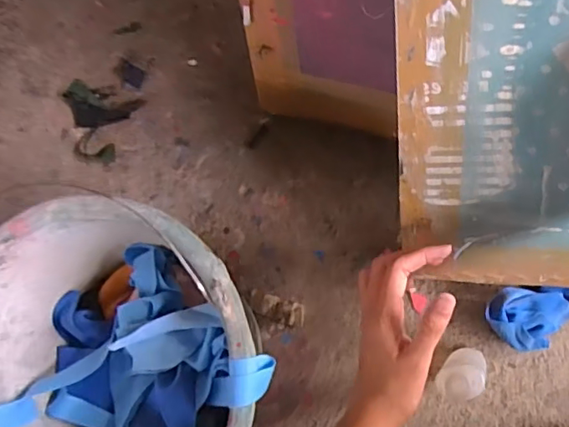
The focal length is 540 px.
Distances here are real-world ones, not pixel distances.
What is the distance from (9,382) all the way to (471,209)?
0.41 meters

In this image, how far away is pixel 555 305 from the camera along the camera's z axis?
440mm

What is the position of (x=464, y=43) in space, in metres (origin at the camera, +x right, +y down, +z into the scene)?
(0.114, -0.107, 0.335)

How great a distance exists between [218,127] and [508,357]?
14.71 inches

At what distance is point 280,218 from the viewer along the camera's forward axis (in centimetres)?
55.7

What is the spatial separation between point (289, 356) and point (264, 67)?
0.28 metres

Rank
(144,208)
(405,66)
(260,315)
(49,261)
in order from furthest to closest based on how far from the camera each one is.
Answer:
(260,315), (49,261), (144,208), (405,66)

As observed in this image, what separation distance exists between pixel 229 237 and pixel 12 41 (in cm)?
35.2

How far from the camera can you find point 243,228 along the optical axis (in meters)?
0.57

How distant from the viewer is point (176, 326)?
446 mm

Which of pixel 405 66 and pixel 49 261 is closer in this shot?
pixel 405 66

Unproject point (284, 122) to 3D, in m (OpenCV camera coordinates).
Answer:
(0.003, -0.093, 0.584)

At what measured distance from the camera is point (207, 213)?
1.910 ft

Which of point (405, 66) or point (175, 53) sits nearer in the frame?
point (405, 66)

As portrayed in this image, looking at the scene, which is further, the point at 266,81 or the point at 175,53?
the point at 175,53

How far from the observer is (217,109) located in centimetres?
60.3

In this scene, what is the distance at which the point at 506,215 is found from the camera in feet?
1.36

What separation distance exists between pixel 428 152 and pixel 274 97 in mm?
199

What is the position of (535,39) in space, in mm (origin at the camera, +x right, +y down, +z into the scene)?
(155, -107, 320)

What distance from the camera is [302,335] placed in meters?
0.53

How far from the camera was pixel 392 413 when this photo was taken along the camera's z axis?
0.36 metres

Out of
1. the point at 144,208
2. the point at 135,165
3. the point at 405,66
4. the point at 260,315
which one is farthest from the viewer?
the point at 135,165

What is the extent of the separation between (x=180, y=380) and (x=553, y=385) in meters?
0.33
